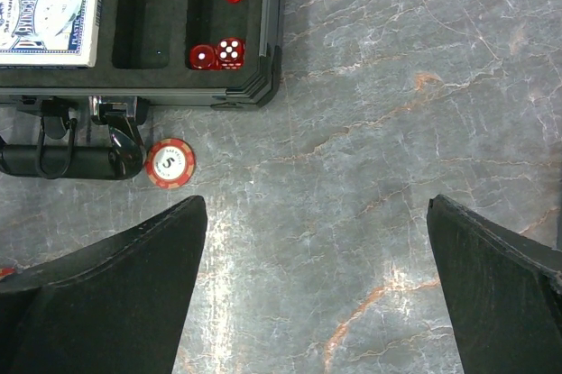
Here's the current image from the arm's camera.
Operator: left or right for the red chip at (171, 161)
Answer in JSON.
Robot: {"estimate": "left"}
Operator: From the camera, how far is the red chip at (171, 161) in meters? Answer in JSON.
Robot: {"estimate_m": 0.305}
